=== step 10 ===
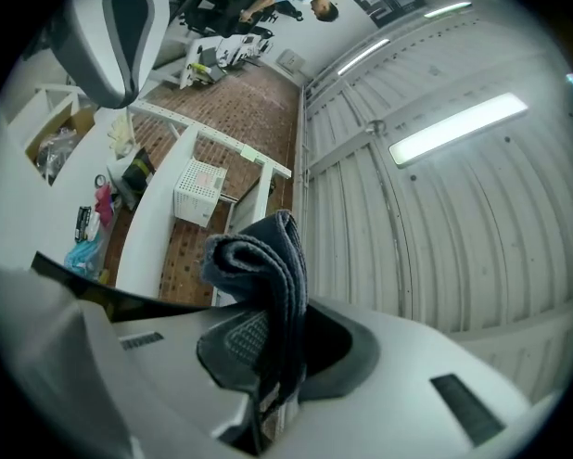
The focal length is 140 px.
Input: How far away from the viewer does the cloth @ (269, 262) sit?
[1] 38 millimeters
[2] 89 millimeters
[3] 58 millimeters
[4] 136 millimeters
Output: 2
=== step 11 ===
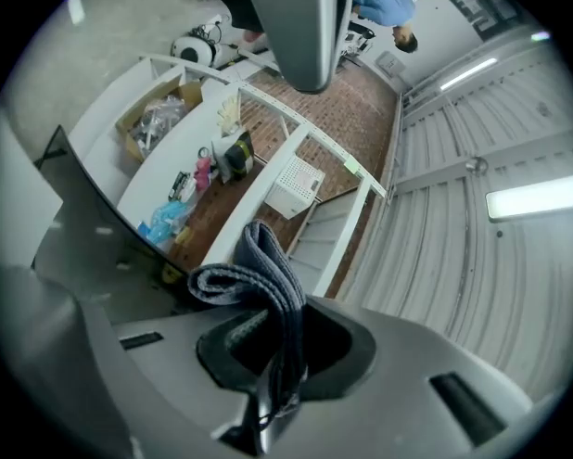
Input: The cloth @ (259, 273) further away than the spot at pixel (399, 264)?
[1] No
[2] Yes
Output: 1
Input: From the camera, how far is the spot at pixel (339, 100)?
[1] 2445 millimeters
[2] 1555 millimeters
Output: 2
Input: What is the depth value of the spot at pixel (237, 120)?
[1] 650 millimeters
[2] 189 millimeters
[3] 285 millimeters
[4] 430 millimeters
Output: 1
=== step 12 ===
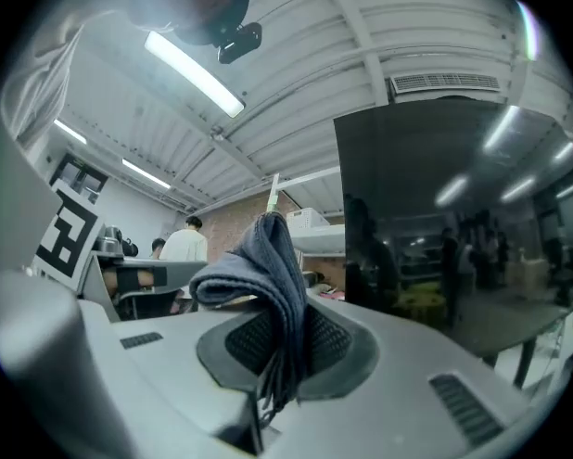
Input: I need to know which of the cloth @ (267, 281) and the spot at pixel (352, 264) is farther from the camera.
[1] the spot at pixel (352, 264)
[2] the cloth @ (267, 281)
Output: 1
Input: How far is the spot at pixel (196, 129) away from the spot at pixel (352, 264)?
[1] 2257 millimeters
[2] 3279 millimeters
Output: 1
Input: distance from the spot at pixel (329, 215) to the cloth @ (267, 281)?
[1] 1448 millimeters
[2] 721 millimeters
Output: 1
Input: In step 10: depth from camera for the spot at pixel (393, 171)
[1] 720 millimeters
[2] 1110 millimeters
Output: 2
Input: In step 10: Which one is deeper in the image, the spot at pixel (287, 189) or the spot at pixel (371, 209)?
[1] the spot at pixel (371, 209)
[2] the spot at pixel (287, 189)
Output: 2
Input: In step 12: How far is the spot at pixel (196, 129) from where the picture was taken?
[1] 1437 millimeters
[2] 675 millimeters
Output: 1
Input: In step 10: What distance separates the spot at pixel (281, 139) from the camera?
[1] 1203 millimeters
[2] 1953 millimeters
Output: 2
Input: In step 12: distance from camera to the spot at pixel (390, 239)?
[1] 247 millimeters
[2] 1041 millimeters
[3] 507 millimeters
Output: 1
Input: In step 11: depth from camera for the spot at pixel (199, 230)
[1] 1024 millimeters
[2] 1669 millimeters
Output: 1
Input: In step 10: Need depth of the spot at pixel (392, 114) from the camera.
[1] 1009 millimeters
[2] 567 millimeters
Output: 1
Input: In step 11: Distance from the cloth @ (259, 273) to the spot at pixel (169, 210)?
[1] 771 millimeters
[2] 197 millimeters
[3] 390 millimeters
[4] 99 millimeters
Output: 1
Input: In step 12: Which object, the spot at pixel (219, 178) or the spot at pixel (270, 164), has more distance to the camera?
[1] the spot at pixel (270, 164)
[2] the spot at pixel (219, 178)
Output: 2
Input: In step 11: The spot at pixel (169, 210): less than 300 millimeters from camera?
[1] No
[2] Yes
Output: 1
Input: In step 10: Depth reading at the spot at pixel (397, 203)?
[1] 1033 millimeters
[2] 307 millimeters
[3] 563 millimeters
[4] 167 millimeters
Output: 1
